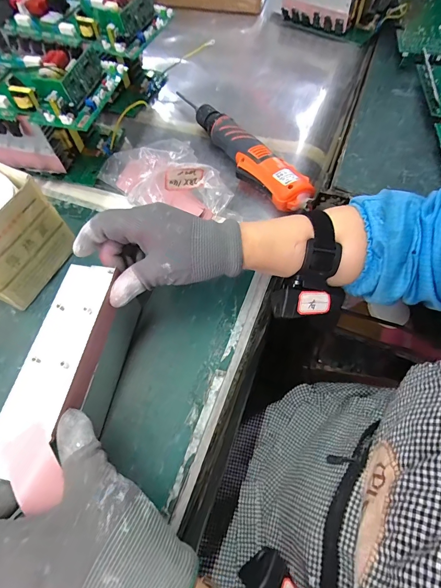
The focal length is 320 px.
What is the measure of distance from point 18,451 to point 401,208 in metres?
0.381

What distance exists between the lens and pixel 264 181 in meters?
0.397

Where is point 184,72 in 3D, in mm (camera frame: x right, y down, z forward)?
(-62, -377, 548)

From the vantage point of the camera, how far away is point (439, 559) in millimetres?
169

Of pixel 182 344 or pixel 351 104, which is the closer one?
pixel 182 344

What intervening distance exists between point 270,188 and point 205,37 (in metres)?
0.465

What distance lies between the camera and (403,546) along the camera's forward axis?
184mm

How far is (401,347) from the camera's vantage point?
749mm

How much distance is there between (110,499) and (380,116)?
2.027 feet

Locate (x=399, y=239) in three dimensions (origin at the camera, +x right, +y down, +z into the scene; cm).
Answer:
(17.3, -5.2, 30.9)

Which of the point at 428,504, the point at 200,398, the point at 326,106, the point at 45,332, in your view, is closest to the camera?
the point at 428,504

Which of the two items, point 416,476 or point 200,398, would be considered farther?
point 200,398

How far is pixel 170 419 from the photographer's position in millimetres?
309

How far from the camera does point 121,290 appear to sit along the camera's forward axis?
0.938ft

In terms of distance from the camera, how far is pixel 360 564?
0.206m

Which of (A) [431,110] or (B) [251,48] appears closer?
(A) [431,110]

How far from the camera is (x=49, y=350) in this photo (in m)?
0.264

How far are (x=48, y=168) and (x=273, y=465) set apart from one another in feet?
1.644

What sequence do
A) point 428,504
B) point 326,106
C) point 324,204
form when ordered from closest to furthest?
point 428,504 < point 324,204 < point 326,106

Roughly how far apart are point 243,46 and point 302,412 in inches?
28.39

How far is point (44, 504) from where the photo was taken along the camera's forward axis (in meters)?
0.219

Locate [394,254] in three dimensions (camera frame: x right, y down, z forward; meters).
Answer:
(0.168, -0.039, 0.310)

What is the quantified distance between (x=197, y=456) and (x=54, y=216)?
0.289 metres
